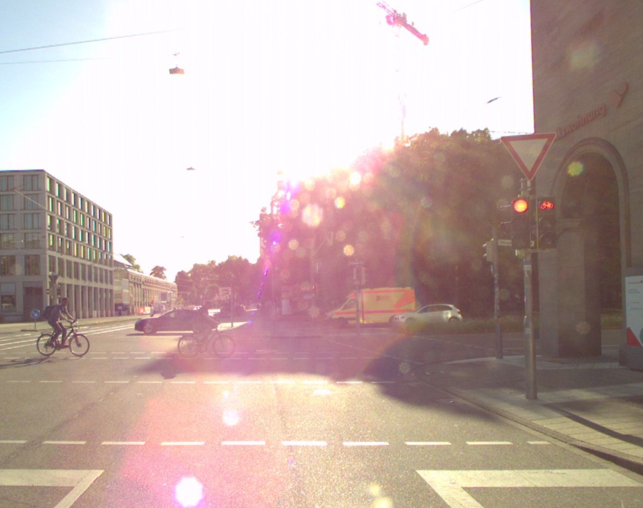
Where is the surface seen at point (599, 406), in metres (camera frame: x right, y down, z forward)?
(3.84, 2.15, 8.06)

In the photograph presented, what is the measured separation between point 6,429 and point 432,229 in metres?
39.8

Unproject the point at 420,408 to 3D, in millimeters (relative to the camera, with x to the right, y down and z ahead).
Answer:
(1457, 2354, 8383)

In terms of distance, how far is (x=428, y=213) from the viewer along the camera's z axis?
44600 millimetres

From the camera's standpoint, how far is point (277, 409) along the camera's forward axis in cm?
816

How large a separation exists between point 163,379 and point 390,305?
91.6 ft

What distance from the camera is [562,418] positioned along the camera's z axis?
750 cm

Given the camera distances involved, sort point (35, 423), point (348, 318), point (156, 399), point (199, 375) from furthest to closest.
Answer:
point (348, 318) → point (199, 375) → point (156, 399) → point (35, 423)

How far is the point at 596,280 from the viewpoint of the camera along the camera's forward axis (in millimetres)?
14721

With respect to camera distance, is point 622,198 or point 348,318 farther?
point 348,318

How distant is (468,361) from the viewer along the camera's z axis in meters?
14.7

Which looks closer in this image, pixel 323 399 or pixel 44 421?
pixel 44 421

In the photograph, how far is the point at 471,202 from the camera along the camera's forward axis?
45.1 metres

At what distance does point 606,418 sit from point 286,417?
13.5ft

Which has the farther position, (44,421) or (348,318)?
(348,318)

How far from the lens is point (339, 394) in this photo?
9.71 m

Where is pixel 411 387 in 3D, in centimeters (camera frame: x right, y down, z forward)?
(168, 258, 1067)

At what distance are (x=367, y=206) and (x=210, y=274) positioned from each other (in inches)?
1559

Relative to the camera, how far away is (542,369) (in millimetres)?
11930

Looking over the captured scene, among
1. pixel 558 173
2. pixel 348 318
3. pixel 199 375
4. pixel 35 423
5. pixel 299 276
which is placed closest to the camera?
pixel 35 423

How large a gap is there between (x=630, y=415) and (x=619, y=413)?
0.47 feet

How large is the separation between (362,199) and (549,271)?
102 feet

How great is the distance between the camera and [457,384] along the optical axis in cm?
1086
